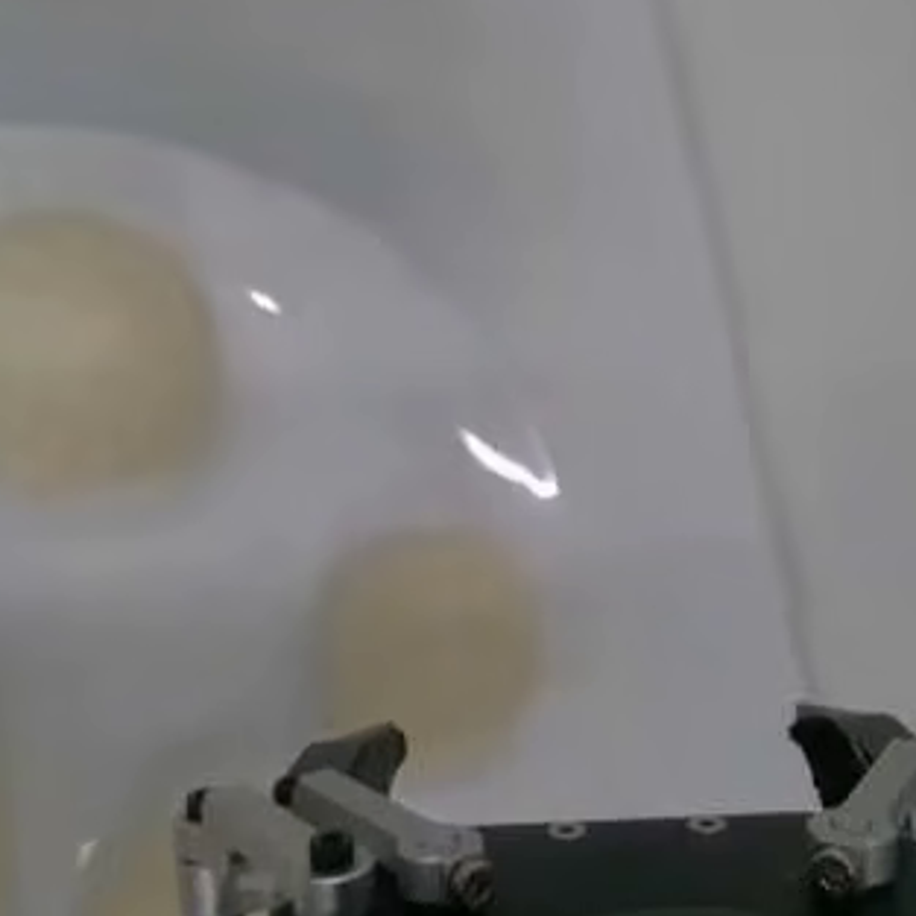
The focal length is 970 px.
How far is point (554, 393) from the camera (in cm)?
43.4
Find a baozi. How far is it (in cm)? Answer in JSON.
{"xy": [431, 630], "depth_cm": 35.9}
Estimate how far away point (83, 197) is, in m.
0.289
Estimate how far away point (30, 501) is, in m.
0.275
